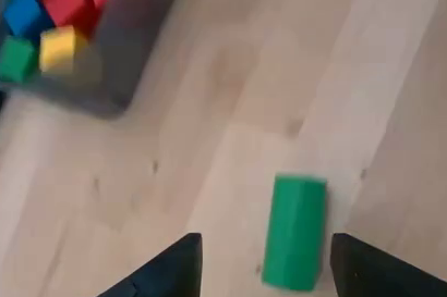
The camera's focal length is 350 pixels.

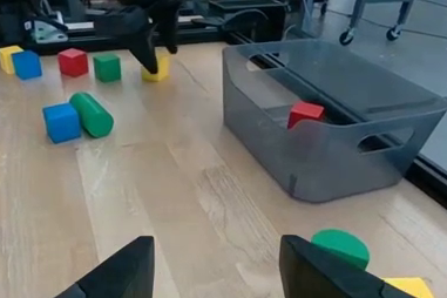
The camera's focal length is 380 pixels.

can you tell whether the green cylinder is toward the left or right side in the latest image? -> left
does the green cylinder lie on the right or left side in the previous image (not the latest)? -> right
